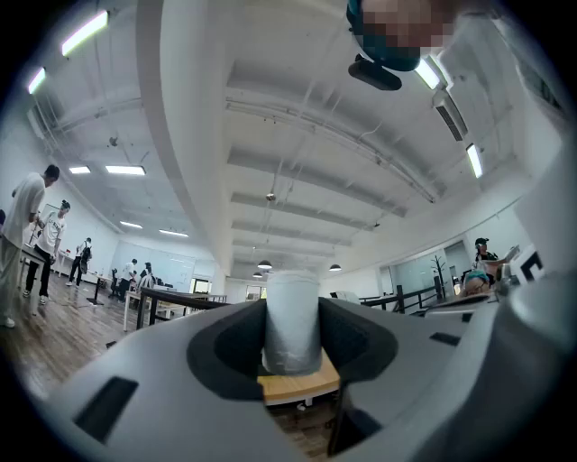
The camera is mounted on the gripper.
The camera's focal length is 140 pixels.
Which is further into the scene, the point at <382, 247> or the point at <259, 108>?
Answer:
The more distant is the point at <382, 247>.
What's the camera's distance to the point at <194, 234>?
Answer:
Close to 4.35 m.
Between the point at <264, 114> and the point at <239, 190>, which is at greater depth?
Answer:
The point at <239, 190>.
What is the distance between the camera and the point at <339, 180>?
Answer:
Looks like 3.01 m.
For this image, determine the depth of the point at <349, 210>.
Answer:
Close to 4.11 m.
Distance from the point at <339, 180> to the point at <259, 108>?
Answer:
Close to 2.28 m.
